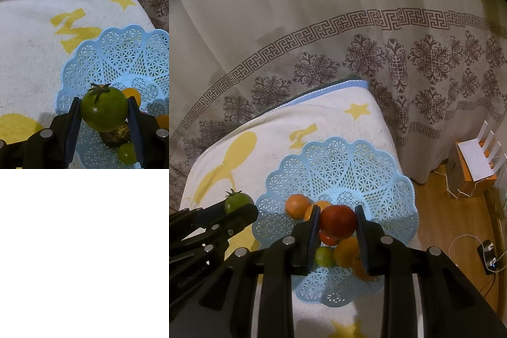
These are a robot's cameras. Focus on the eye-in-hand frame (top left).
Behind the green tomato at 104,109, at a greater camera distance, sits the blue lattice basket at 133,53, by 13.9 centimetres.
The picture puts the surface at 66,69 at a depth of 20.1 centimetres.
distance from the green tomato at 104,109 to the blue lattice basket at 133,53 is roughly 16.5 centimetres
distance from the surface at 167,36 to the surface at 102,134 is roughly 16.7 centimetres
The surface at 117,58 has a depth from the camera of 24.7 centimetres.
